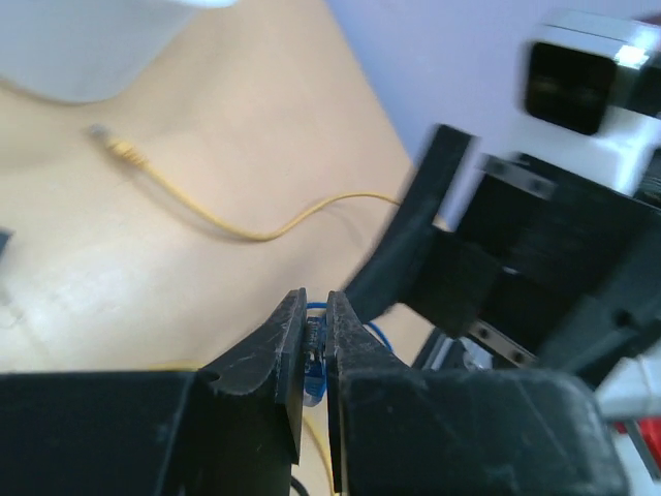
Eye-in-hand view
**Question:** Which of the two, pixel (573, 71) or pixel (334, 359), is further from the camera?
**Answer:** Pixel (573, 71), by depth.

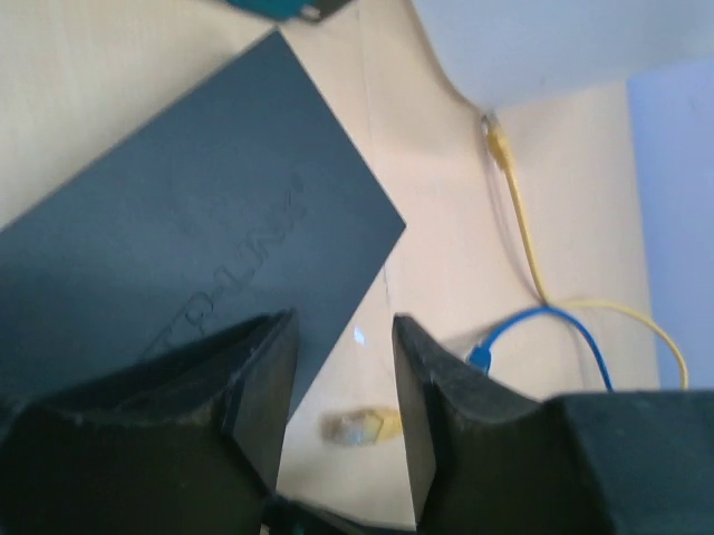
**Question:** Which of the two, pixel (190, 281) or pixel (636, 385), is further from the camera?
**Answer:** Pixel (636, 385), by depth.

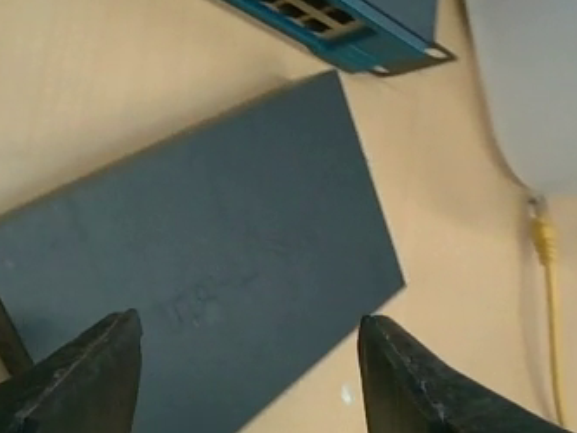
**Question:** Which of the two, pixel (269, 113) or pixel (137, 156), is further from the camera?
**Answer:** Pixel (269, 113), by depth.

